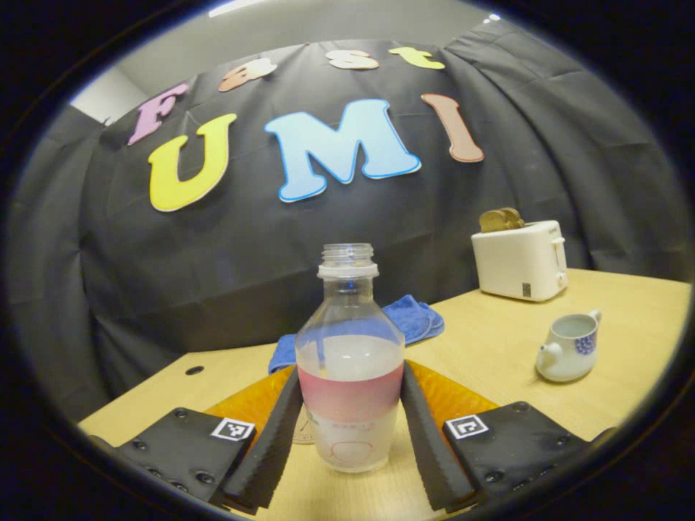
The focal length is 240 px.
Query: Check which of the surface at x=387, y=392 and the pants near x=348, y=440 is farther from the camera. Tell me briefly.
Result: No pants in view, so I can't say.
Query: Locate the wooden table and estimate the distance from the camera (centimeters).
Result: x=504, y=347, 27.8 cm
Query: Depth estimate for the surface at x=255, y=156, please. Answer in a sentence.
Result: The distance between the camera and the surface at x=255, y=156 comes out to 52.5 cm.
